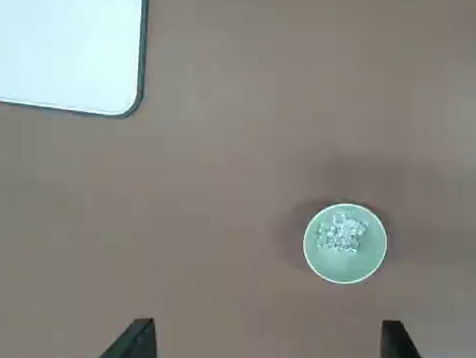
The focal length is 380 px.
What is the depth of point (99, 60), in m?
0.56
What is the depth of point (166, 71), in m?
0.57
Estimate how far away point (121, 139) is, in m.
0.59
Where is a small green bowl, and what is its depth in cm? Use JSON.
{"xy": [336, 266], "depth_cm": 58.5}
